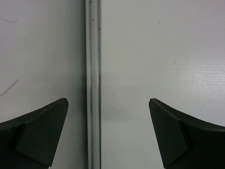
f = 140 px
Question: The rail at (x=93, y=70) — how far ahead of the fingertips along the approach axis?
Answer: 207 mm

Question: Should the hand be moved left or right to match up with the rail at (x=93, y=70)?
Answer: Left

